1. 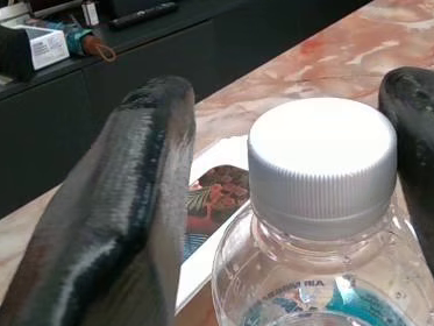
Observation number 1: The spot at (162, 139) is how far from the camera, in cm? Roughly 7.6 cm.
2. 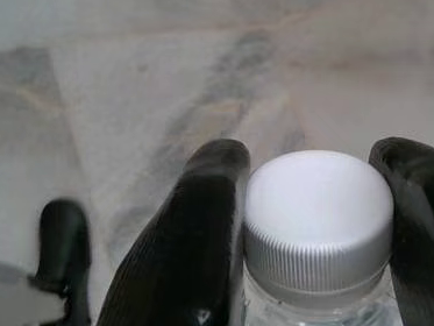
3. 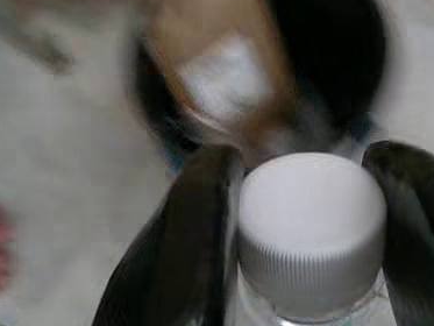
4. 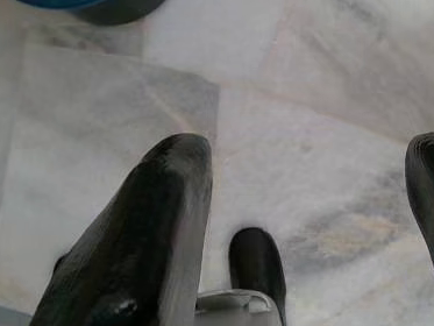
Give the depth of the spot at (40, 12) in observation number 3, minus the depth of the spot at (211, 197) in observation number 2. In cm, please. 81.1 cm.
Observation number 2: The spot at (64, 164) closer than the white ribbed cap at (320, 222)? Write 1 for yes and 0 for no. 0
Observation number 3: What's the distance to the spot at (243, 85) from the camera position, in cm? Roughly 65.5 cm.
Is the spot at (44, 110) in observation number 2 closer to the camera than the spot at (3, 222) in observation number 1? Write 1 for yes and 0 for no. 0
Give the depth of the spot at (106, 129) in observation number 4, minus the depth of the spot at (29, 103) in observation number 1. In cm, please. -22.8 cm.
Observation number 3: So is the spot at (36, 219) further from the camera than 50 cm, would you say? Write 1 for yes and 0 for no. 1
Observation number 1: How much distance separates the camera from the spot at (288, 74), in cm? Roughly 44.5 cm.
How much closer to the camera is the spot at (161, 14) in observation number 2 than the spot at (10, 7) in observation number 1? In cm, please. 48.4 cm.
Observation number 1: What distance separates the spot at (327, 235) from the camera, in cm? Roughly 8.3 cm.
